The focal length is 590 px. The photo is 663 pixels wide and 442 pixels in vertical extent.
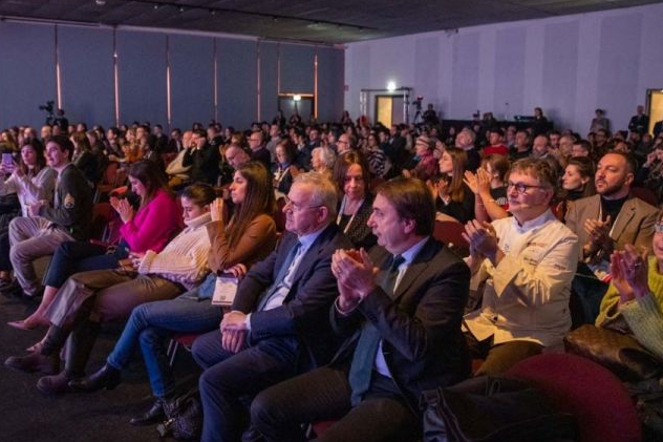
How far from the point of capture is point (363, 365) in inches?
82.3

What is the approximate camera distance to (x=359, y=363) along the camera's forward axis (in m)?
2.11

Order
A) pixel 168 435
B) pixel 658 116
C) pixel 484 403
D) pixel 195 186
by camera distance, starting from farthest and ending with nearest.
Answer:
pixel 658 116 → pixel 195 186 → pixel 168 435 → pixel 484 403

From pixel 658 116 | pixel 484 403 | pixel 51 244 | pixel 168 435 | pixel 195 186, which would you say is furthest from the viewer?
pixel 658 116

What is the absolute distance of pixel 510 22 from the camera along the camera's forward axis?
15157mm

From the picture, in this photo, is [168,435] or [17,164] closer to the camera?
[168,435]

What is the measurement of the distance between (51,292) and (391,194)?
2871 millimetres

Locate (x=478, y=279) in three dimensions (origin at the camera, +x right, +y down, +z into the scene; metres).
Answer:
(0.66, 0.26, 2.67)

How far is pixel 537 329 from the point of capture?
2.46 meters

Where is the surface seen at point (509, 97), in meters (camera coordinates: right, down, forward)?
(4.69, -3.27, 15.58)

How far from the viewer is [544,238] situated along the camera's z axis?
99.9 inches

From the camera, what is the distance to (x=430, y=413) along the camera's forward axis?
5.63 ft

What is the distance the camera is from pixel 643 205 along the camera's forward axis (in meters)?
3.45

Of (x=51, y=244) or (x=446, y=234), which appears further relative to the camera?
(x=51, y=244)

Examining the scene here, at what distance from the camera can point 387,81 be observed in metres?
18.8

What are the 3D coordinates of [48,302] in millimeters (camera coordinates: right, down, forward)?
(-1891, 547, 3907)

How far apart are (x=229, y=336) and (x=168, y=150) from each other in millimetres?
9765

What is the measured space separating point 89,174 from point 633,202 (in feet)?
19.3

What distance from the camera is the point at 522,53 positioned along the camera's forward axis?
1504cm

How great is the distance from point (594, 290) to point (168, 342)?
2.67m

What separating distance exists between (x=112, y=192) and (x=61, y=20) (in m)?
11.9

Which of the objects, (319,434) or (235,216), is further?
(235,216)

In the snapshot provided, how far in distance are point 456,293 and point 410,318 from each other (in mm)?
184
